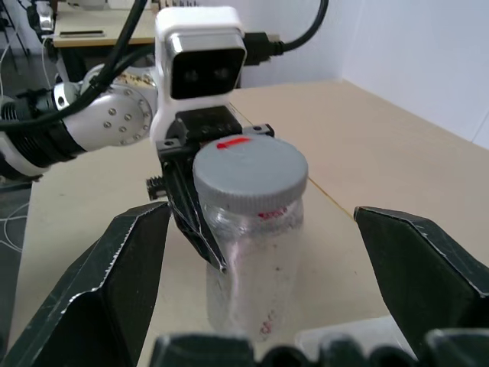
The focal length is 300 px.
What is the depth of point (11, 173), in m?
0.24
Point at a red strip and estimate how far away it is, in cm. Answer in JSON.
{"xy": [238, 141], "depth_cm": 14.2}
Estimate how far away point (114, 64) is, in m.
0.16
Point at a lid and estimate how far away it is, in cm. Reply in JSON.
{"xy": [245, 173], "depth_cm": 11.9}
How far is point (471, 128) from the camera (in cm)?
61.6
